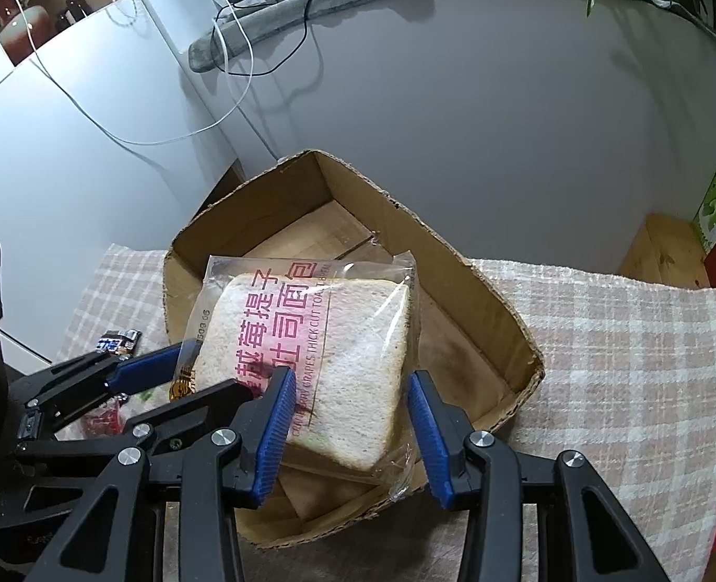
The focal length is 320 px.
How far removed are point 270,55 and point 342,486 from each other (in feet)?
2.099

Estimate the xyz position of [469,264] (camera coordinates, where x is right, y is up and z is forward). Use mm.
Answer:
(57, 14, 159)

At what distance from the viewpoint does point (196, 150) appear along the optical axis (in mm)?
597

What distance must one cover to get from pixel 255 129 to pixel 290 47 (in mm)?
230

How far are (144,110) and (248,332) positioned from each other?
1.992 ft

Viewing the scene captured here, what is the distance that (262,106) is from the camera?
572 millimetres

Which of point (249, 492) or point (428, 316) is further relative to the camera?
point (428, 316)

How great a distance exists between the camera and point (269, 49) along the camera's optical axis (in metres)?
0.448

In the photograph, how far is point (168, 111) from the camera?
1.649 feet

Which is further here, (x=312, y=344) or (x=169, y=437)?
(x=312, y=344)

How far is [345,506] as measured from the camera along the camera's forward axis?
152mm

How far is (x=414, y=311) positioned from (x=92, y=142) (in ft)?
1.957

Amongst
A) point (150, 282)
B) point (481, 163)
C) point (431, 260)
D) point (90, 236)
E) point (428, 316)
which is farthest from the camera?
point (481, 163)

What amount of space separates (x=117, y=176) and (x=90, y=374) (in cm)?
50.3

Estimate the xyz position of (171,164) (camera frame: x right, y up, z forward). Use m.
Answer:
(-0.380, 0.261, 0.545)

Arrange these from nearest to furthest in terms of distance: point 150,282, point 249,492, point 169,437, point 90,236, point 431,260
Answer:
point 249,492
point 169,437
point 431,260
point 150,282
point 90,236

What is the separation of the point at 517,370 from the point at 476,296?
4.6 centimetres

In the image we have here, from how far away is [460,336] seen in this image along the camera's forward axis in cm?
19.8

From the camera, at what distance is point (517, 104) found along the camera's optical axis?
41.7 cm

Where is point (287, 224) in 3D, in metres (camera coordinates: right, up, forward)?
(-0.068, 0.065, 0.304)

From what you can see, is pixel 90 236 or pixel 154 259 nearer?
pixel 154 259

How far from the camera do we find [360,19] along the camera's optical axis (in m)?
0.372

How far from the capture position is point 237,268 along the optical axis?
144 mm
